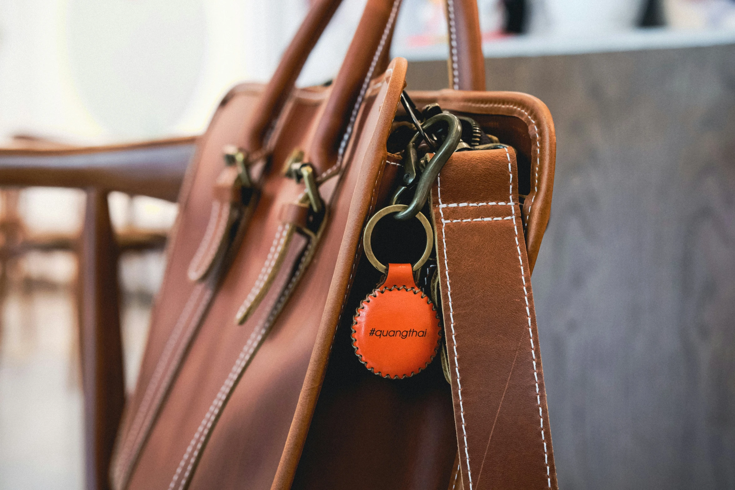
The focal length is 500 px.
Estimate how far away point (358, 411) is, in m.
0.236
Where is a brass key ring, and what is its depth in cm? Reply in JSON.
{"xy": [377, 219], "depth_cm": 21.8}
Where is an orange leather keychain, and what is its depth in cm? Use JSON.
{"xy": [396, 316], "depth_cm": 21.9}
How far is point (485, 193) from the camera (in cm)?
22.4
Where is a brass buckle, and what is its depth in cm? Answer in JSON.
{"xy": [305, 175], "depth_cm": 28.3}
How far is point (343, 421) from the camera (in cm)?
23.6
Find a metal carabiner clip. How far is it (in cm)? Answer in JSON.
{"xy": [429, 166], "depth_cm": 21.9}
